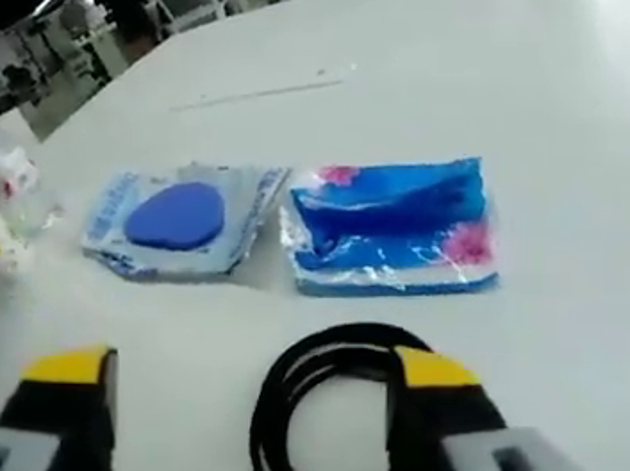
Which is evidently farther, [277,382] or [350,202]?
[350,202]

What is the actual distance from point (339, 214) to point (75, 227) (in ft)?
1.07

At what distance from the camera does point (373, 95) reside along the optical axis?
1.267 ft

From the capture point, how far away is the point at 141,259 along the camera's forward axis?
0.30 meters

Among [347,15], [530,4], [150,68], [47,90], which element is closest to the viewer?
[530,4]

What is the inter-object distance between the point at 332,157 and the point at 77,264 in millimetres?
276

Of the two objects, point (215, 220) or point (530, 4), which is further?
point (530, 4)

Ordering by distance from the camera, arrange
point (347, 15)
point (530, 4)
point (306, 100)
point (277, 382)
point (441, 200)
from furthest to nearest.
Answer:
point (347, 15) → point (530, 4) → point (306, 100) → point (441, 200) → point (277, 382)

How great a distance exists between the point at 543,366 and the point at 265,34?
2.490ft

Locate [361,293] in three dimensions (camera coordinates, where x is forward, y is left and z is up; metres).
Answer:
(0.227, -0.029, -0.035)

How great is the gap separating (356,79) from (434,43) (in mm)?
133

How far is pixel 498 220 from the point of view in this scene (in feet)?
0.76

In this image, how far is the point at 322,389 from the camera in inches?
7.51

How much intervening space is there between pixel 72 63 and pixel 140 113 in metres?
4.82

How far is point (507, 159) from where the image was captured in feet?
0.87

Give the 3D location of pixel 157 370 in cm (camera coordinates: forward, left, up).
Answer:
(22.1, 9.9, -9.2)

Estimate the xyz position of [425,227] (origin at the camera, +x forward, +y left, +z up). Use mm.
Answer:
(233, -71, 4)

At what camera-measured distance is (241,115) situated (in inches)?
17.61

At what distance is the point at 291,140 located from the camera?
0.37 m

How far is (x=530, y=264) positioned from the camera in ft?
0.67

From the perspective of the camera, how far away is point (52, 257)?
349mm

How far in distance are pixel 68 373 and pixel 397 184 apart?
21.6 cm

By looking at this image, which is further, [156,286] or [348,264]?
[156,286]
